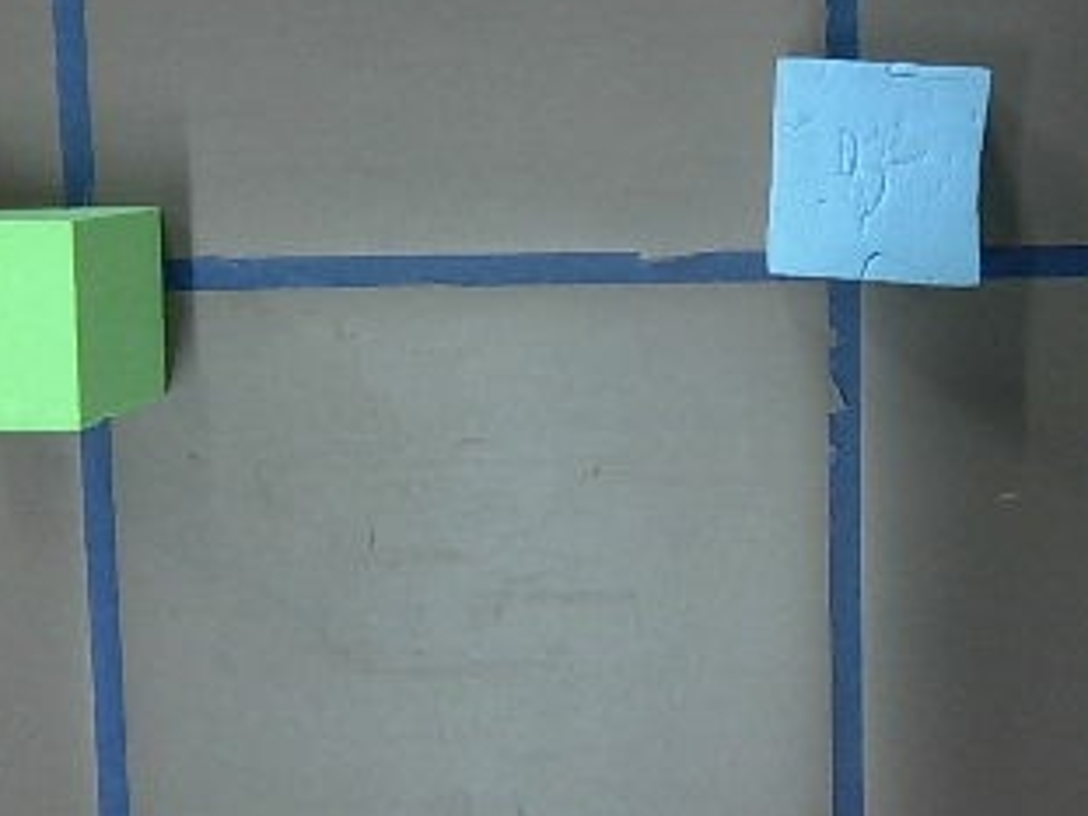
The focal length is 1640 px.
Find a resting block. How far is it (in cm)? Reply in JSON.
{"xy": [15, 316], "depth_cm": 45.0}
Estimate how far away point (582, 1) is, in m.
0.50
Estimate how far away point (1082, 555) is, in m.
0.51
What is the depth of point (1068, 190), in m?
0.50
